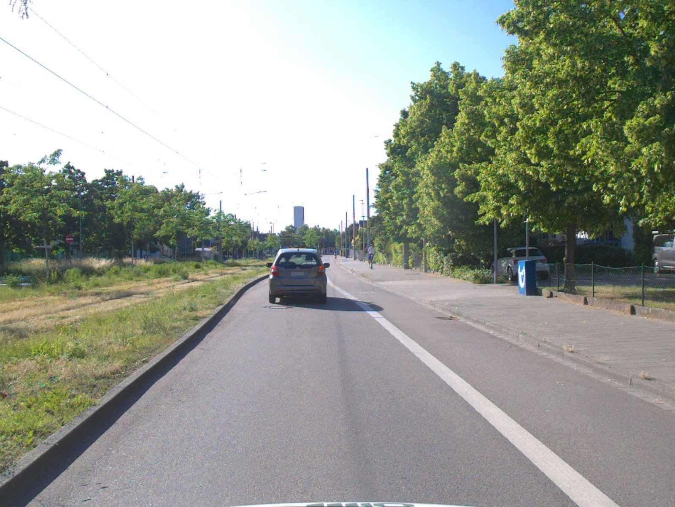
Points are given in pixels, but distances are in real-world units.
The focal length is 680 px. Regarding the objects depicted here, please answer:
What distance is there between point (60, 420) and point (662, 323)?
1055cm

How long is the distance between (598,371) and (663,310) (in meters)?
5.27

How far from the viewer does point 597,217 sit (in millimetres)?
18405

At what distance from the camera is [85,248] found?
2874 inches

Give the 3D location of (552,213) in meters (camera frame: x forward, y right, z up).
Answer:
(19.29, 6.06, 1.07)

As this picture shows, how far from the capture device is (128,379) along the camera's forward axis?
722 cm

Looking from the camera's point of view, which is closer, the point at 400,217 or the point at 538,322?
the point at 538,322

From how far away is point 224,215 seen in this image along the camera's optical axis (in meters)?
77.7

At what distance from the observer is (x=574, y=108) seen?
517 inches

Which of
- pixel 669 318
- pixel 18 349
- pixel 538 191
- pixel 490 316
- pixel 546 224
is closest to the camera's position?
pixel 18 349

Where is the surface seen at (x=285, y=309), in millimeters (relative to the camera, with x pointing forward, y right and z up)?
(17507, -1346, -1361)

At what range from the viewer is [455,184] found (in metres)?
29.4

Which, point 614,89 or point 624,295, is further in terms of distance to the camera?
point 624,295

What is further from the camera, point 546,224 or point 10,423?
point 546,224

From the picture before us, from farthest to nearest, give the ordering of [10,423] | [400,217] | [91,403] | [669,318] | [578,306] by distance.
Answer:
[400,217] → [578,306] → [669,318] → [91,403] → [10,423]

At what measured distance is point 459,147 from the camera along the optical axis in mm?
29310

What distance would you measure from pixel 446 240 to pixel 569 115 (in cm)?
2216

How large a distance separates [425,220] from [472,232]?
3.29 metres

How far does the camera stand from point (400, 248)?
183ft

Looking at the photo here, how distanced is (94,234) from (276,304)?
60936 millimetres

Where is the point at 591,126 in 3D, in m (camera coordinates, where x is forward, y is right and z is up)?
(12.59, 4.66, 2.22)

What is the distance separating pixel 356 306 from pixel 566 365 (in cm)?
976

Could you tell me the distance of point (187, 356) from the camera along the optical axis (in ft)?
31.3
